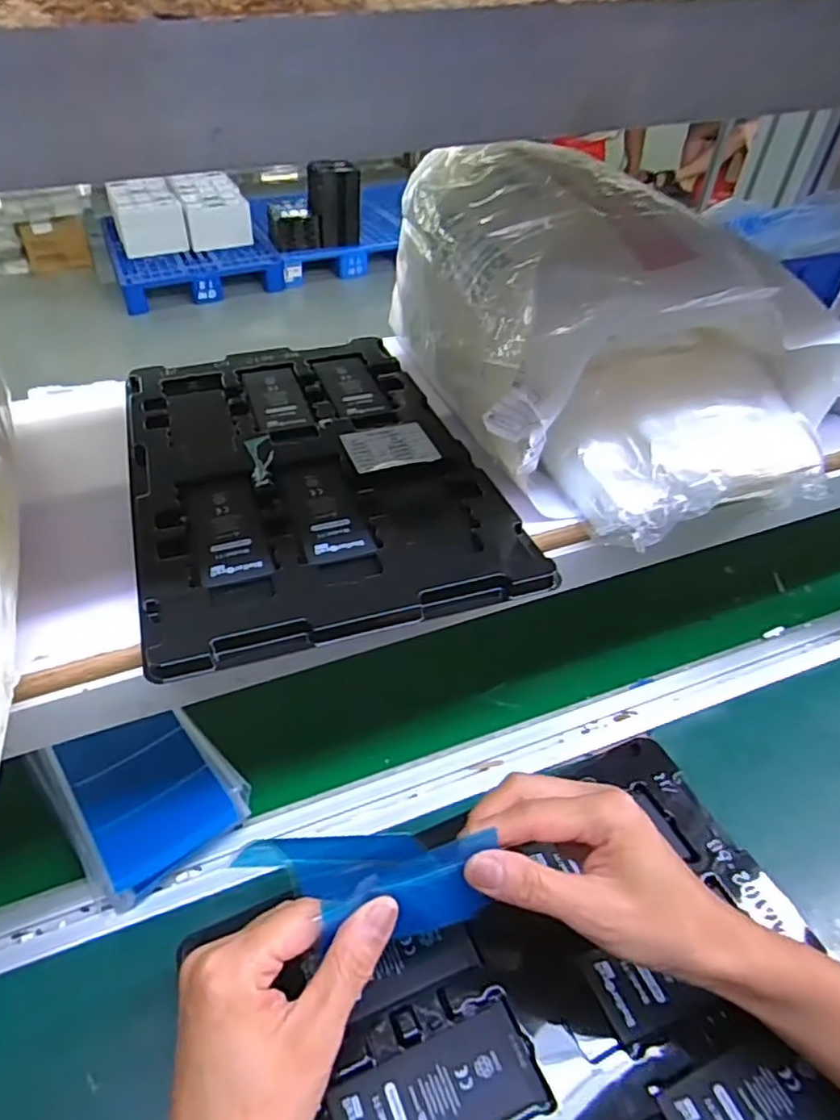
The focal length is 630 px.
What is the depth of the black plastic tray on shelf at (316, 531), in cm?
44.9
